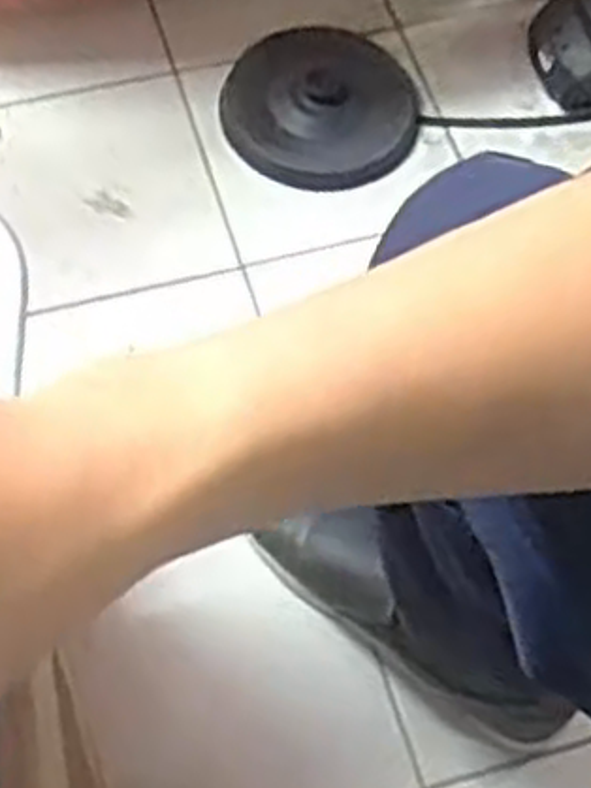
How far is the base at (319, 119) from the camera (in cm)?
103.2
